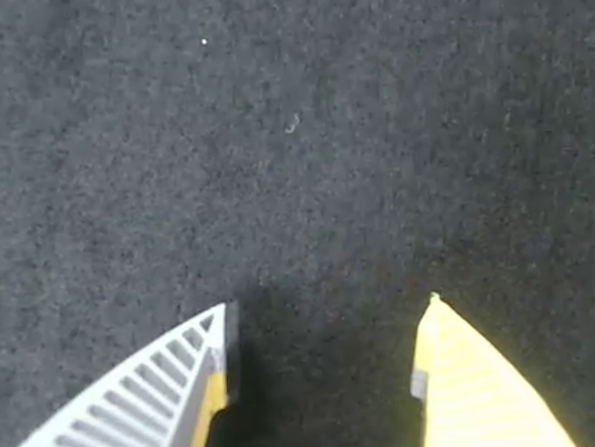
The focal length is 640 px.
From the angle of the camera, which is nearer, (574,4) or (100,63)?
(100,63)

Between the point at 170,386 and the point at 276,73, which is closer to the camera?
the point at 170,386

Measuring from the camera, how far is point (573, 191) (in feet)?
0.491

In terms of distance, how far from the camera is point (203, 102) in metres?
0.134

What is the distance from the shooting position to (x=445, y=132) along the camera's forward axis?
0.144 meters

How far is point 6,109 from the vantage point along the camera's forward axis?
0.414ft

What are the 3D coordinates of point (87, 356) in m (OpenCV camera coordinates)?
(-0.042, 0.027, 0.126)

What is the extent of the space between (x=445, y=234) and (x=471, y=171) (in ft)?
0.051

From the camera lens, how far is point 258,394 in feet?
0.434

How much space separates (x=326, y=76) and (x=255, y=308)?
5.3cm

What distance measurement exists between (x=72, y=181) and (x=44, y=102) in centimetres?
1.7

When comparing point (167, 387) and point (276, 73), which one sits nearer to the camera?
point (167, 387)

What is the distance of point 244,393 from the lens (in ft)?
0.431

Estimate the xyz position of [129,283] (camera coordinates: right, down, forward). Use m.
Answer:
(-0.034, 0.012, 0.129)

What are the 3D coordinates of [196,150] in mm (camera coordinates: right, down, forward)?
(-21, -15, 133)

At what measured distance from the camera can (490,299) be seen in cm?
14.4

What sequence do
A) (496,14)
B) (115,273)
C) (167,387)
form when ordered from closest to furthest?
(167,387) < (115,273) < (496,14)

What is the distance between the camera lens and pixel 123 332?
0.127 meters

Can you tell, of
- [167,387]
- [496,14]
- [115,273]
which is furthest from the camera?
[496,14]

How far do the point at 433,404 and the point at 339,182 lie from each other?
0.181ft

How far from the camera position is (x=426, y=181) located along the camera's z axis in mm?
143

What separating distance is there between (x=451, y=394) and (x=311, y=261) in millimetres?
46
